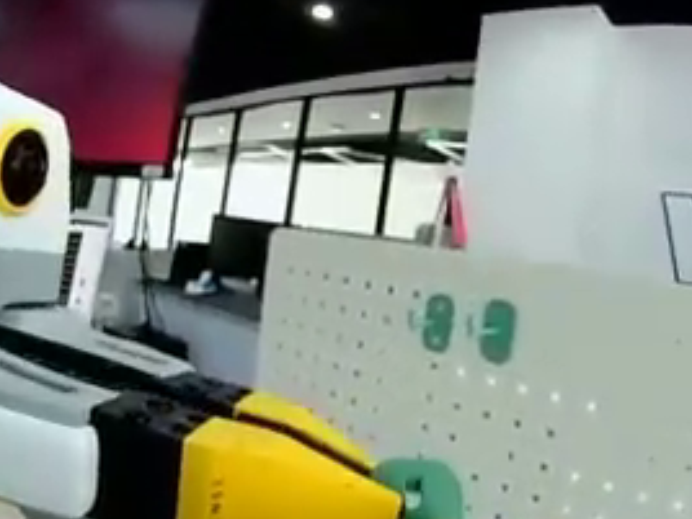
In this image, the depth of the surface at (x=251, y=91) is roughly 5.158 m.
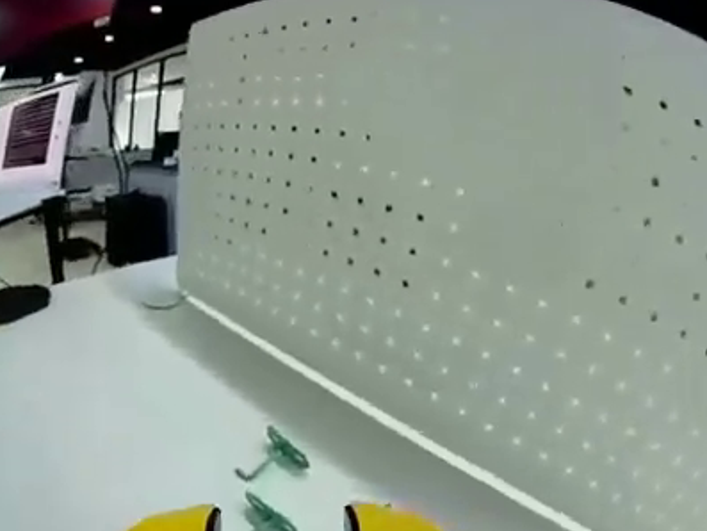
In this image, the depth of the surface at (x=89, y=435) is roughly 0.215 m.
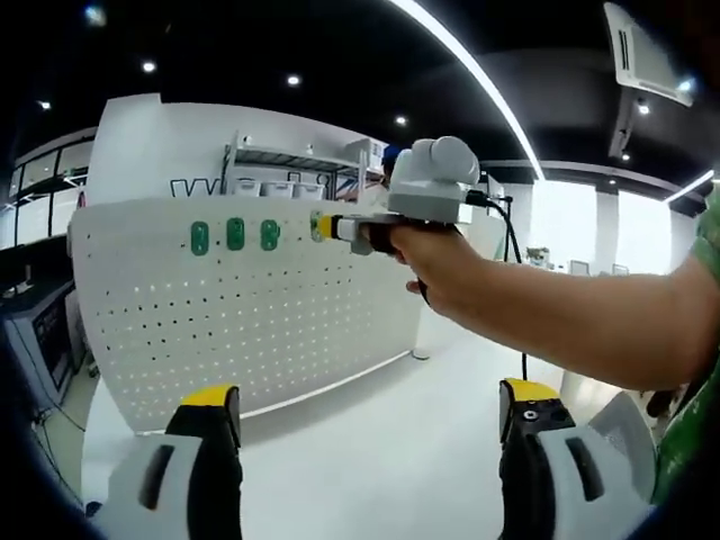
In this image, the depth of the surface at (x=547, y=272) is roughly 0.140 m.
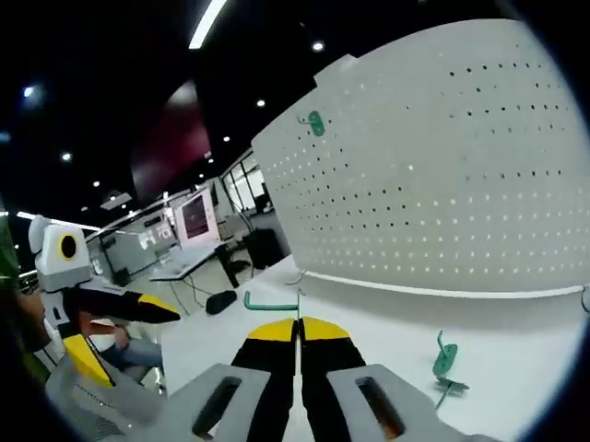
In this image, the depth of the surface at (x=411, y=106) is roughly 0.178 m.
